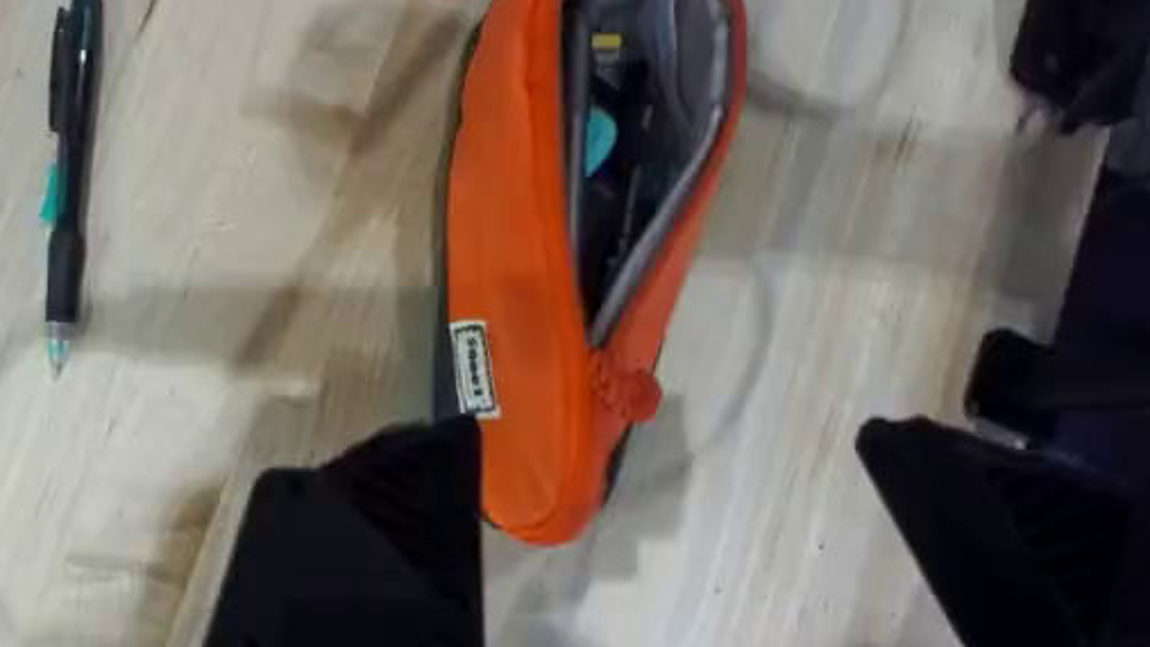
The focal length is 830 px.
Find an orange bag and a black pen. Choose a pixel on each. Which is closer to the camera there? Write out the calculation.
Orange bag: pixel (606, 53), depth ≈ 35.2 cm
Black pen: pixel (80, 19), depth ≈ 31.1 cm
Depths: 31.1 < 35.2
Answer: black pen
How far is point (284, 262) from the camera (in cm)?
33.5
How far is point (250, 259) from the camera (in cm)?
33.2
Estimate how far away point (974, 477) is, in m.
0.135
